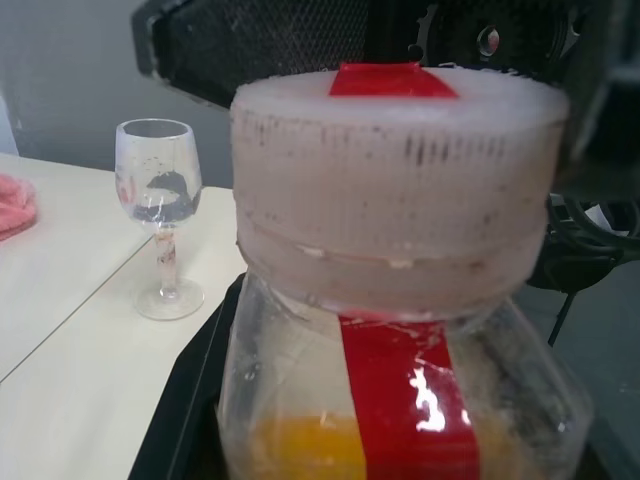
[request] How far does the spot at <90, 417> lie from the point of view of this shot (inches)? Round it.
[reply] 11 in
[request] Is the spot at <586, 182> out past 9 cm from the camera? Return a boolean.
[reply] false
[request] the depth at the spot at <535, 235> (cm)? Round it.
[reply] 6 cm
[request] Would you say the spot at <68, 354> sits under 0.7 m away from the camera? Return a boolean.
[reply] true
